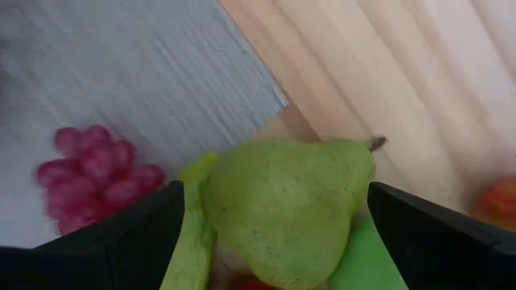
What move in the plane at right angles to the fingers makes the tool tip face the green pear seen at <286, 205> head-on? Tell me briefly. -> 0.3cm right and 1.2cm down, roughly.
